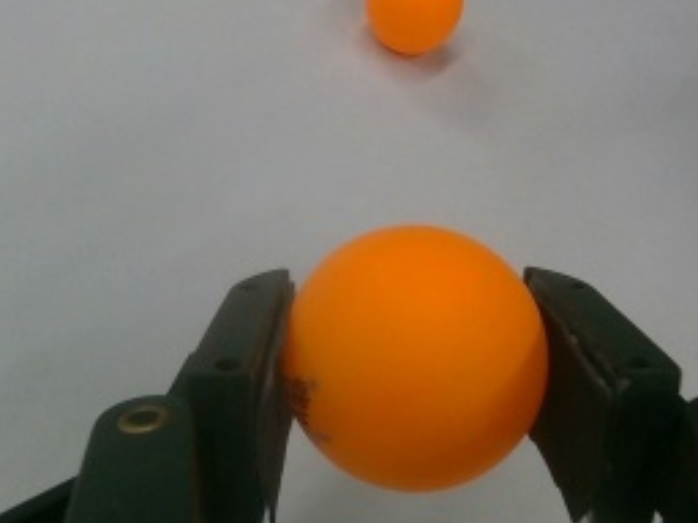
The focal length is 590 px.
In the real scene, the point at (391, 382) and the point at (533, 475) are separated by 12 cm, point to point.
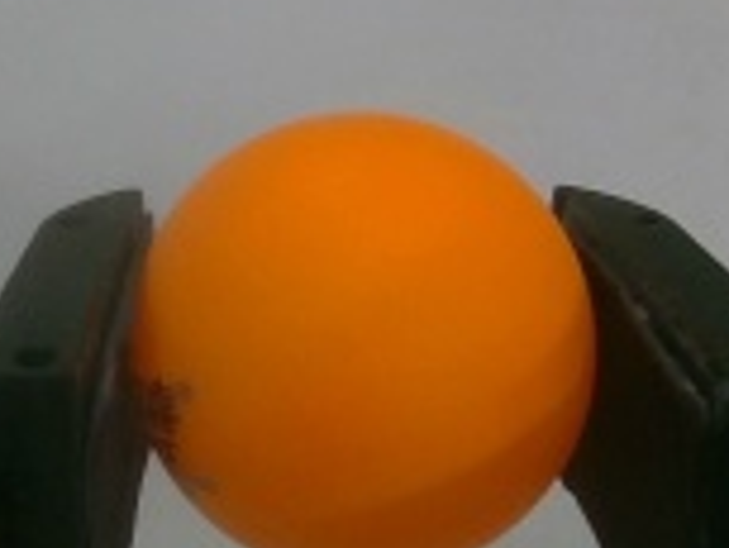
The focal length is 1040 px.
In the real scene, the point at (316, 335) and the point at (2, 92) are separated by 20 cm, point to point.
